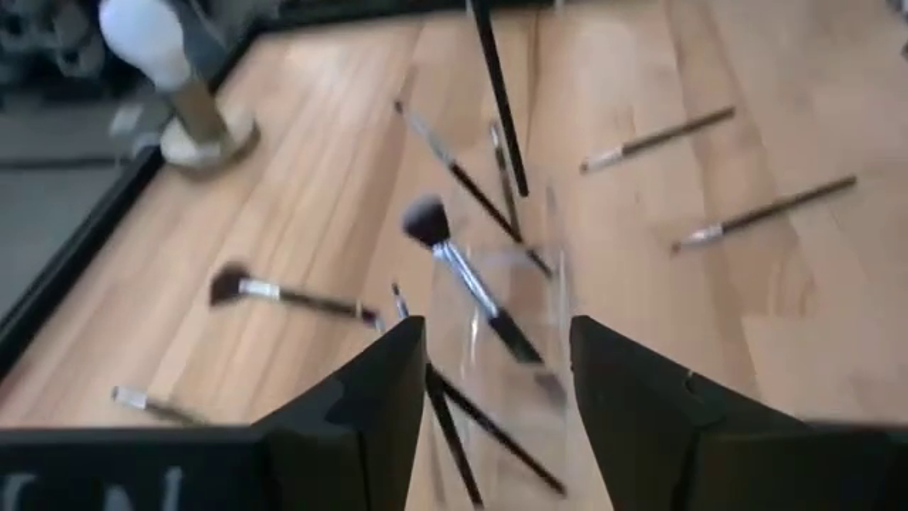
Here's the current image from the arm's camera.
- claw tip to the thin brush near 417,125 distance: 38 centimeters.
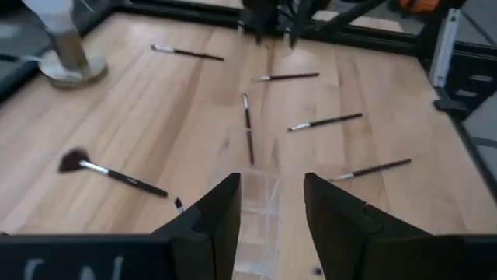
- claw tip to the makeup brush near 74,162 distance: 32 centimeters.
